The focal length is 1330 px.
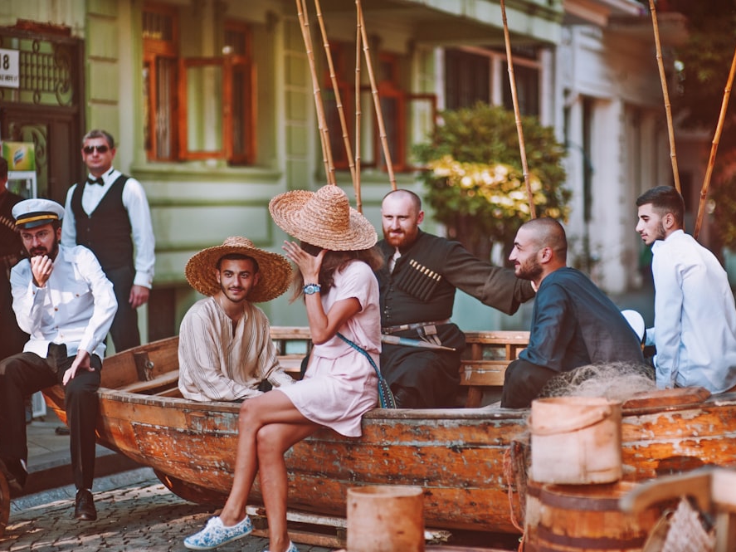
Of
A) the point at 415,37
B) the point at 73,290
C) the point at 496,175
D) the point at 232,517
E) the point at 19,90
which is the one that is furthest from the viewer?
the point at 415,37

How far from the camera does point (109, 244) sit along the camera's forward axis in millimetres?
8942

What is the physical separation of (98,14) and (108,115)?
0.84 m

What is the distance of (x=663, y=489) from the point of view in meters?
3.74

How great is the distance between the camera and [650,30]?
22.6 m

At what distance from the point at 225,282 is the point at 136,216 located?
276 cm

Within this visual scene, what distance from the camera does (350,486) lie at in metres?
5.85

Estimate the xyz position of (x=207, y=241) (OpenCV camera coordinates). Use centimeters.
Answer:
(-152, -33, 1266)

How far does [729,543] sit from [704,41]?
16679 mm

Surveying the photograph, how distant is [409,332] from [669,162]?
69.6ft

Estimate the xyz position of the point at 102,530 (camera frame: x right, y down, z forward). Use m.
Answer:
(-1.31, 1.26, 6.62)

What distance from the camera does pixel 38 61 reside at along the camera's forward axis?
10.3 metres

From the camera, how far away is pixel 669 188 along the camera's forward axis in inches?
250

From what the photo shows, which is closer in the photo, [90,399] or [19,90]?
[90,399]

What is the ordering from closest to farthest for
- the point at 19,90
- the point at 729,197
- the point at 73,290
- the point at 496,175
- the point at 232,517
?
the point at 232,517 < the point at 73,290 < the point at 19,90 < the point at 496,175 < the point at 729,197

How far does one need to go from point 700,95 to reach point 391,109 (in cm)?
713

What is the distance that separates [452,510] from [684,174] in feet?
86.7

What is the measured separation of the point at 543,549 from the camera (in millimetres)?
4564

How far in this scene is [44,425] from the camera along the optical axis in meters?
9.35

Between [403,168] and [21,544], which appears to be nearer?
[21,544]

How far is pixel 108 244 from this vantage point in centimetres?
893

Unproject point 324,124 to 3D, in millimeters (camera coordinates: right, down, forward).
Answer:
(-242, -831, 7347)

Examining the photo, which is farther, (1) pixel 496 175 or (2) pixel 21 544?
(1) pixel 496 175
